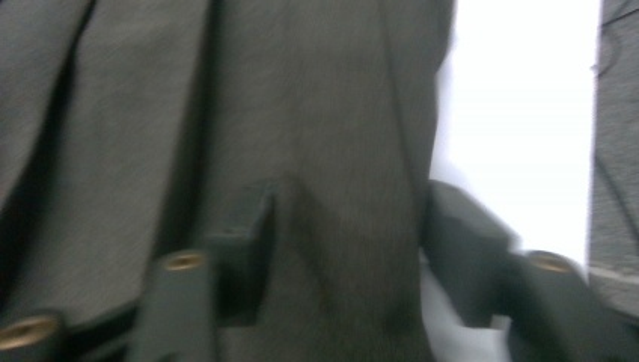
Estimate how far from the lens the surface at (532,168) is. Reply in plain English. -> I'd estimate 5.0 in.
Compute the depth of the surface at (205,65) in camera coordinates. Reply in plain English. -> The surface at (205,65) sits about 6.0 in away.
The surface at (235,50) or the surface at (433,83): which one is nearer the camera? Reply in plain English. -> The surface at (433,83) is closer.
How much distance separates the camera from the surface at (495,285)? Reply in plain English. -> Roughly 2.9 in from the viewpoint.
